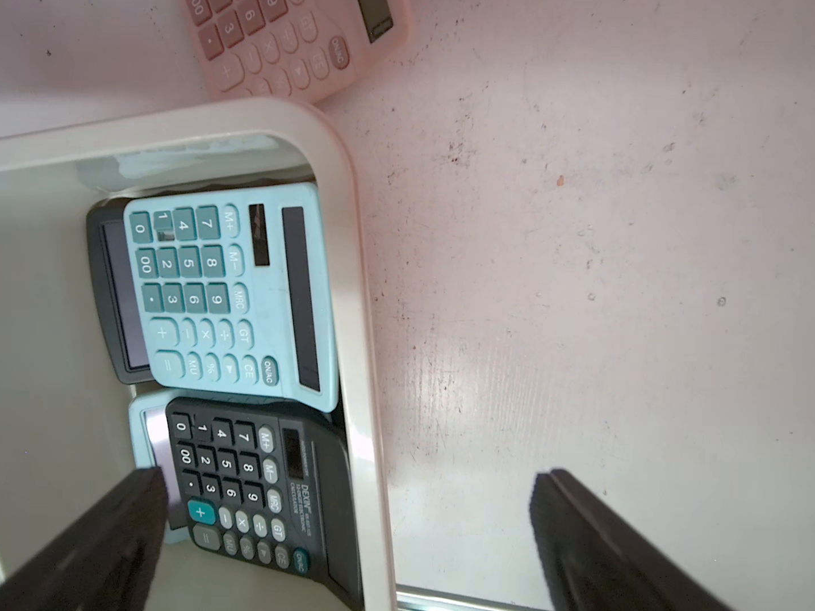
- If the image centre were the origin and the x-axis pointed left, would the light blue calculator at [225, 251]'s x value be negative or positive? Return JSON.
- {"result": "positive"}
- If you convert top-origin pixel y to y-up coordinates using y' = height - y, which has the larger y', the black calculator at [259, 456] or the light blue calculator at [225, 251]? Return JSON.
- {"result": "the light blue calculator"}
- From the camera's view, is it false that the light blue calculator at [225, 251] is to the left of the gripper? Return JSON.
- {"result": "no"}
